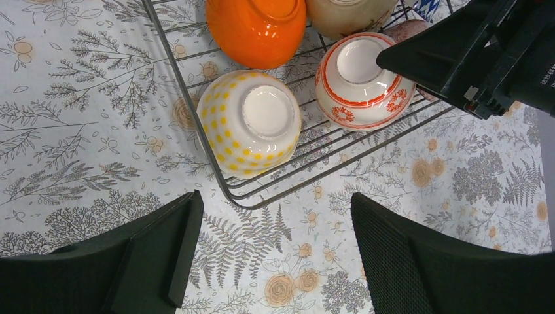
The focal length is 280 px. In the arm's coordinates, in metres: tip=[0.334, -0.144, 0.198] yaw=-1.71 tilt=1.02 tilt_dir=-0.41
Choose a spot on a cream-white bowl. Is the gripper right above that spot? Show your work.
Cream-white bowl: at (363, 93)
Going straight down, the gripper lands at: (209, 189)
Error right in the image ≈ 0.130 m
Error up in the image ≈ 0.098 m
Image right, in the arm's axes = (cos(yaw), sin(yaw)) = (cos(-1.71), sin(-1.71)) = (-0.139, -0.990)
Image up, in the arm's axes = (-sin(yaw), cos(yaw)) = (0.990, -0.139)
Move = error right × image right + error up × image up = 0.130 × (-0.139, -0.990) + 0.098 × (0.990, -0.139) = (0.079, -0.142) m
New position = tip + move = (0.334, -0.144) + (0.079, -0.142) = (0.413, -0.286) m
Distance to move = √(0.079² + (-0.142)²) = 0.162 m
Lined up (within 0.02 m)? 0.162 ≥ 0.02, so no
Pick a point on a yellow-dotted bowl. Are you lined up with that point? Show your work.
Yellow-dotted bowl: at (247, 110)
Going straight down, the gripper lands at: (209, 189)
Error right in the image ≈ 0.019 m
Error up in the image ≈ 0.074 m
Image right, in the arm's axes = (cos(yaw), sin(yaw)) = (cos(-1.71), sin(-1.71)) = (-0.139, -0.990)
Image up, in the arm's axes = (-sin(yaw), cos(yaw)) = (0.990, -0.139)
Move = error right × image right + error up × image up = 0.019 × (-0.139, -0.990) + 0.074 × (0.990, -0.139) = (0.071, -0.029) m
New position = tip + move = (0.334, -0.144) + (0.071, -0.029) = (0.405, -0.173) m
Distance to move = √(0.071² + (-0.029)²) = 0.077 m
Lined up (within 0.02 m)? 0.077 ≥ 0.02, so no
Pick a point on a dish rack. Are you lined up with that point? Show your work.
Dish rack: at (328, 144)
Going straight down, the gripper lands at: (209, 189)
Error right in the image ≈ 0.159 m
Error up in the image ≈ 0.063 m
Image right, in the arm's axes = (cos(yaw), sin(yaw)) = (cos(-1.71), sin(-1.71)) = (-0.139, -0.990)
Image up, in the arm's axes = (-sin(yaw), cos(yaw)) = (0.990, -0.139)
Move = error right × image right + error up × image up = 0.159 × (-0.139, -0.990) + 0.063 × (0.990, -0.139) = (0.040, -0.166) m
New position = tip + move = (0.334, -0.144) + (0.040, -0.166) = (0.374, -0.310) m
Distance to move = √(0.040² + (-0.166)²) = 0.171 m
Lined up (within 0.02 m)? 0.171 ≥ 0.02, so no
